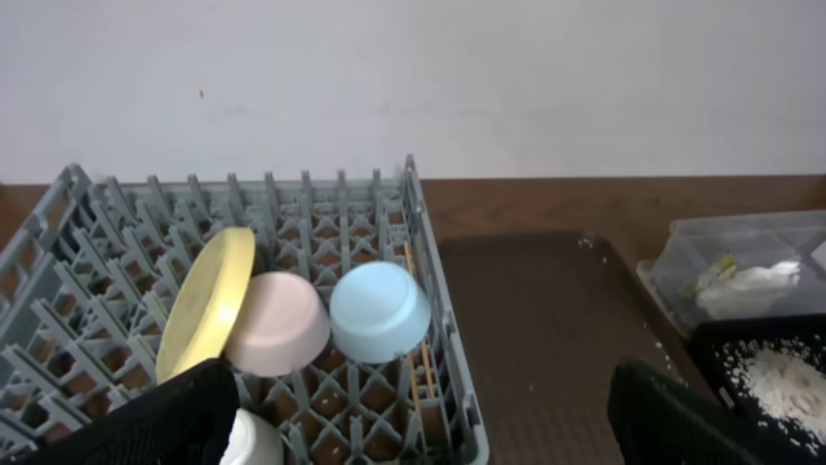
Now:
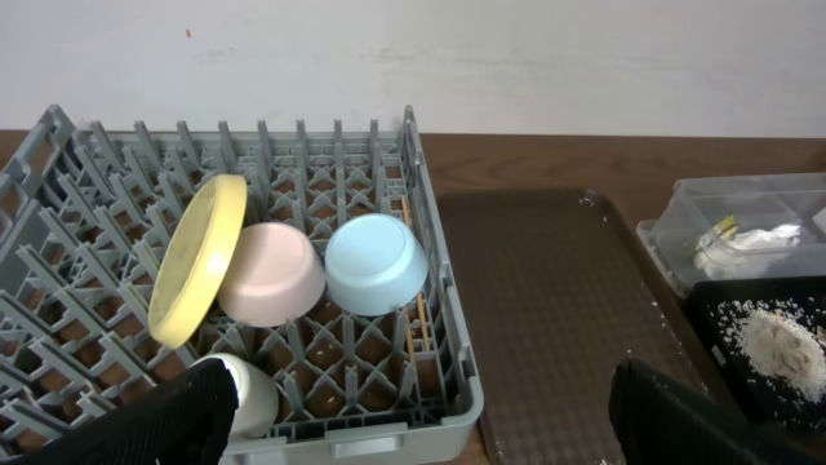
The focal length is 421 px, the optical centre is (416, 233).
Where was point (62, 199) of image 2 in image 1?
[76, 251]
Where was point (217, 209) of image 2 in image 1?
[226, 261]
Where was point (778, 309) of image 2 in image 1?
[784, 348]
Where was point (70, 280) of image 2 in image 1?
[80, 332]
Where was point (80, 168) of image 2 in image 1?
[94, 221]
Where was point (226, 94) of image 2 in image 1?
[235, 147]
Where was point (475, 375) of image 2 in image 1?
[480, 423]
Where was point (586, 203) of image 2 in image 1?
[585, 244]
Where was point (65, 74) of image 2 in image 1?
[84, 132]
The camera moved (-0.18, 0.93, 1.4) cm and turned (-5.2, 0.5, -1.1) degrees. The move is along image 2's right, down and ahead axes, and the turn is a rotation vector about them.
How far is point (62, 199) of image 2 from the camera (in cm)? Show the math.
Match in image 1: (76, 251)
Lens distortion: small
Without the rotation = (76, 251) rotated by (5.2, -0.5, 1.1) degrees = (70, 206)
Shift in x = 70 - 62 = 8 px, too small to triangulate
Depth by eye ≈ 55.8 cm
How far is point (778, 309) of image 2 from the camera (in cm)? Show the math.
Match in image 1: (784, 348)
Lens distortion: small
Without the rotation = (784, 348) rotated by (5.2, -0.5, 1.1) degrees = (768, 314)
Shift in x = 768 - 778 = -10 px
Pixels from centre = 768 - 416 = 352 px
Depth = (focal length * move right - pixels from centre * move ahead) / shift = (421 * (-0.18) - 352 * 1.4) / (-10) = (-75.78 - 492.8) / (-10) = -568.58 / (-10) = 56.9 cm
